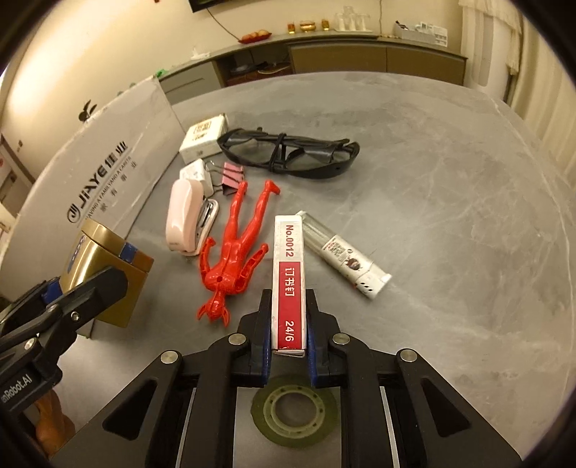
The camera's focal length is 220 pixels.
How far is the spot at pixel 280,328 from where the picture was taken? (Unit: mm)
Roughly 90 mm
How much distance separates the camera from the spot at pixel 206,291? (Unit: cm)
Roughly 15.6 cm
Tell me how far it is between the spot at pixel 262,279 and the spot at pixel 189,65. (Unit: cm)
Roughly 162.5 cm
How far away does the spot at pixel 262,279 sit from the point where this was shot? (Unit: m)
Roughly 0.152 m
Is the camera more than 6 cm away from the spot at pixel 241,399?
Yes
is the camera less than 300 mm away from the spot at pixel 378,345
Yes
